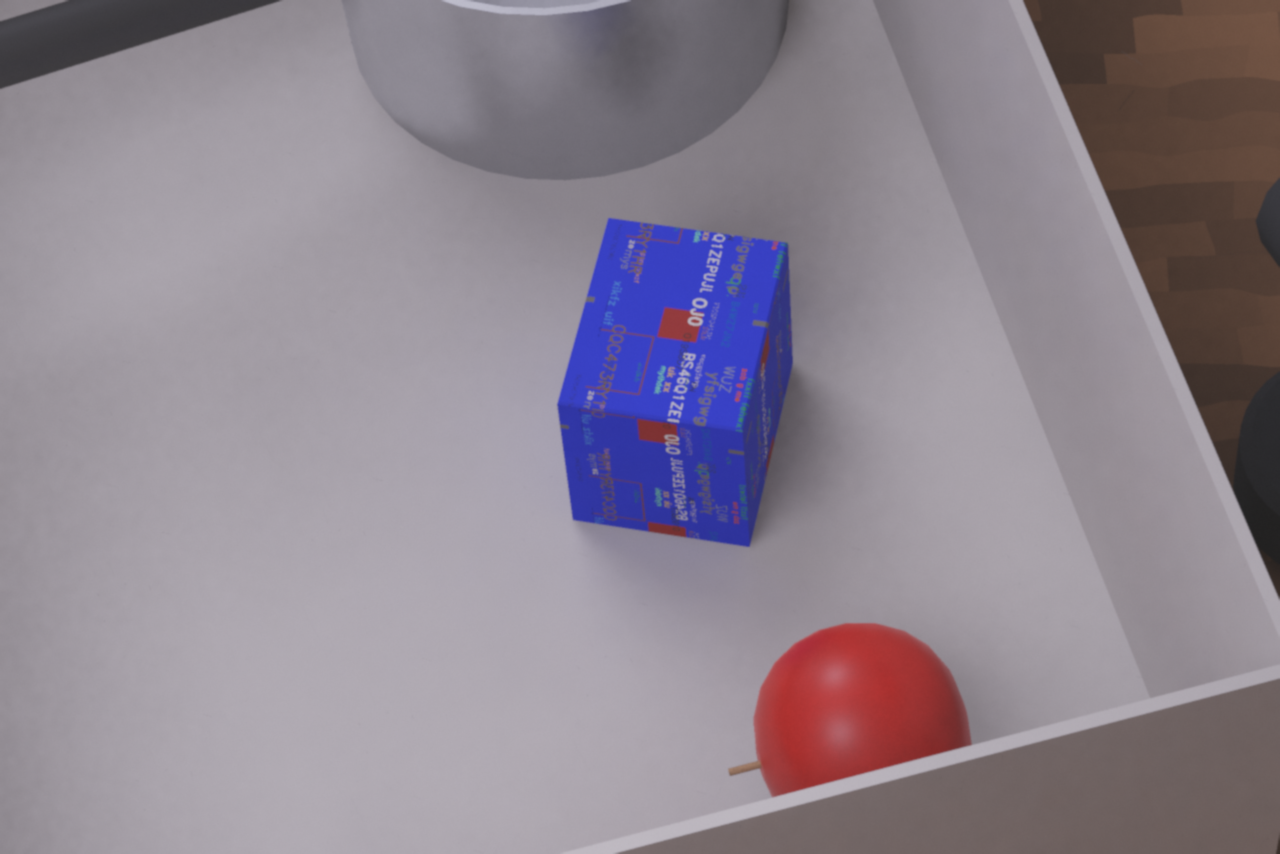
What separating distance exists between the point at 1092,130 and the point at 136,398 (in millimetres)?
357

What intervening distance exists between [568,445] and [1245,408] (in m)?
0.238

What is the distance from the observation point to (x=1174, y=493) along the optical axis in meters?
1.106

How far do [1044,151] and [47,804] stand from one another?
386 mm

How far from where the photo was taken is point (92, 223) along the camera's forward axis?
134.3 centimetres

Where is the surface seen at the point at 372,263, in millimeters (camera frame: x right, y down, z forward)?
(-96, -58, 1326)

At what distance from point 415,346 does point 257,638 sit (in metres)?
0.127

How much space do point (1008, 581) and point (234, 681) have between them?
0.260 meters

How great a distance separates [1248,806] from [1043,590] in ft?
0.557

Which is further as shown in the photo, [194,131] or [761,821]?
[194,131]

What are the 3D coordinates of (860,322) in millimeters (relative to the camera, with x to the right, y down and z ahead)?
(77, -37, 1299)

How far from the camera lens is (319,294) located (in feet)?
4.329

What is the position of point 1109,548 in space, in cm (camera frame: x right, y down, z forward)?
(15.4, 4.0, 121.3)

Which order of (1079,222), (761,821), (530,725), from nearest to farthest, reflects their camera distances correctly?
(761,821) < (1079,222) < (530,725)

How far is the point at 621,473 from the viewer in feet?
4.028

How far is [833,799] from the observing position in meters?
1.009

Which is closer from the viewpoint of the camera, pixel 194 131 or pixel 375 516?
pixel 375 516

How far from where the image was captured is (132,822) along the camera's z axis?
3.952ft

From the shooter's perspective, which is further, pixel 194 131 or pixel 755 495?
pixel 194 131

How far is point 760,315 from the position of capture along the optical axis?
1.216 meters

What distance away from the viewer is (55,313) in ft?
4.336

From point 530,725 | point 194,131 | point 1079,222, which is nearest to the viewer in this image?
point 1079,222

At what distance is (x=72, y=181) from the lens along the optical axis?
135.5 centimetres
